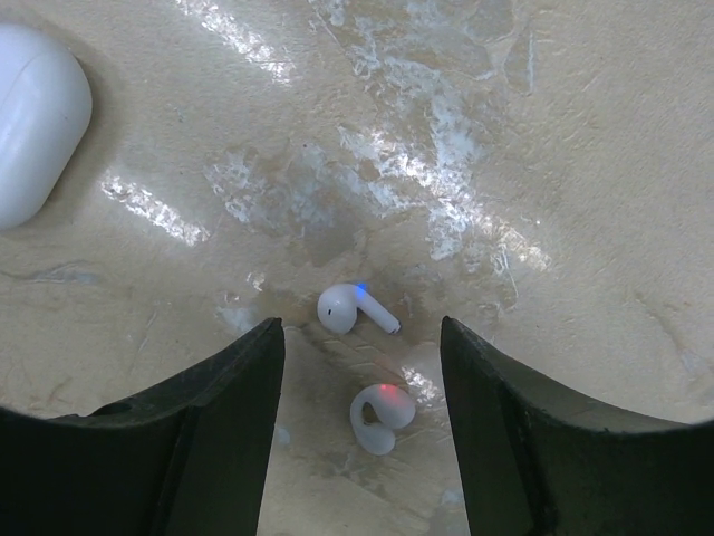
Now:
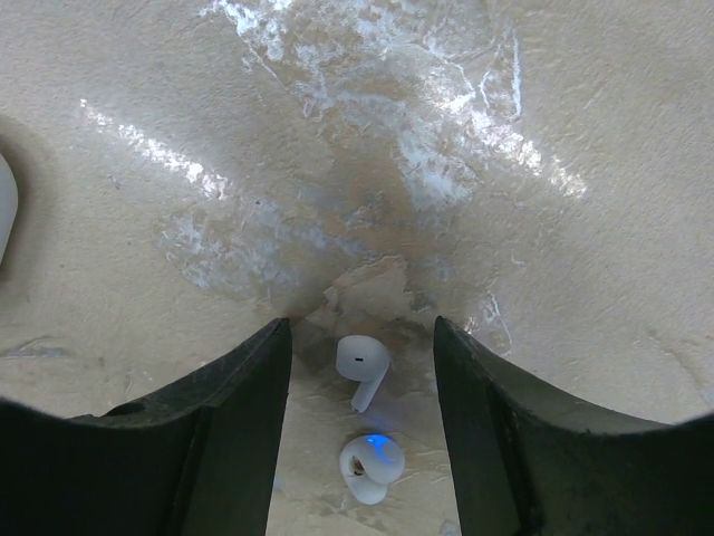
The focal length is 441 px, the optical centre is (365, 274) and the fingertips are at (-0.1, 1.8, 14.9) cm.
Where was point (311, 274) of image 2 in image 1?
[344, 216]
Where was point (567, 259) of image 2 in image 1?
[567, 220]
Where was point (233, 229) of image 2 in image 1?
[279, 168]
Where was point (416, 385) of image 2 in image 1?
[430, 335]
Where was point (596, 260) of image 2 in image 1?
[591, 223]
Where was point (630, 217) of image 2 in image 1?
[620, 186]
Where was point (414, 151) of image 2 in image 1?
[444, 112]
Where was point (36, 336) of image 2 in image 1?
[70, 260]
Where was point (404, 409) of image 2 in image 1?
[417, 359]
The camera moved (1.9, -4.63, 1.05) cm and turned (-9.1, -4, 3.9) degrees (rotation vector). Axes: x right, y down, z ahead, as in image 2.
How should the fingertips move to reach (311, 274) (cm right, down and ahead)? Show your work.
Same point in image 1: (344, 216)
Lens distortion: small
Corrected for the turn = (344, 216) rotated by (9.1, 4, -3.9) degrees = (368, 143)
Parallax in y = 143 - 274 = -131 px
Pixels from centre = 143 - 274 = -131 px
Depth = (focal length · move down - pixels from centre · move ahead) / parallax = (441 · (-4.63) - (-131) · 1.05) / (-131) = (-2041.83 - (-137.55)) / (-131) = -1904.28 / (-131) = 14.5 cm
Right of the camera = (x - centre x) · depth / focal length = (311 - 365) · 14.5 / 441 = -1.8 cm
Down from the camera = (y - centre y) · depth / focal length = (274 - 274) · 14.5 / 441 = 0.0 cm
From the fingertips = (right, down, depth) - fingertips = (-1.8, 0.0, 14.5) - (-0.1, 1.8, 14.9) = (-1.7, -1.8, -0.4) cm
Between the fingers? maybe
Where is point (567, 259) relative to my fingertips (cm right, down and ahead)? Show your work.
Same point in image 1: (567, 220)
Lens distortion: small
Corrected for the turn = (567, 220) rotated by (9.1, 4, -3.9) degrees = (607, 128)
Parallax in y = 128 - 259 = -131 px
Pixels from centre = 128 - 274 = -146 px
Depth = (focal length · move down - pixels from centre · move ahead) / parallax = (441 · (-4.63) - (-146) · 1.05) / (-131) = (-2041.83 - (-153.3)) / (-131) = -1888.53 / (-131) = 14.4 cm
Right of the camera = (x - centre x) · depth / focal length = (567 - 365) · 14.4 / 441 = 6.6 cm
Down from the camera = (y - centre y) · depth / focal length = (259 - 274) · 14.4 / 441 = -0.5 cm
From the fingertips = (right, down, depth) - fingertips = (6.6, -0.5, 14.4) - (-0.1, 1.8, 14.9) = (6.7, -2.3, -0.5) cm
Between the fingers? no
